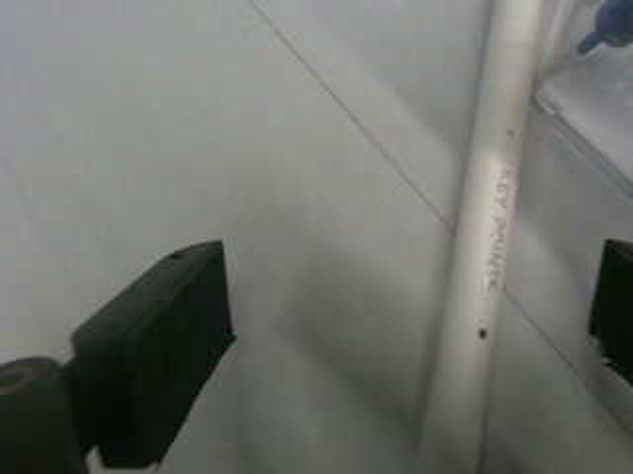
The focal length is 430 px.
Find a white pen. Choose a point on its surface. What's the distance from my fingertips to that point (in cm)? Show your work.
Where the fingertips would meet: pixel (405, 261), depth ~ 11.2 cm
White pen: pixel (487, 245), depth ~ 10.7 cm
Ahead = object depth - fingertip depth = 10.7 - 11.2 = -0.5 cm
Right of the fingertips ~ 2.0 cm
Down from the fingertips ~ -0.4 cm
Total distance = sqrt(ahead**2 + right**2 + down**2) = sqrt((-0.5)**2 + 2.0**2 + (-0.4)**2) = 2.1 cm
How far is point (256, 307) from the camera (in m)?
0.113
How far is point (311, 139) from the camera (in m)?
0.120
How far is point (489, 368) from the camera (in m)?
0.102
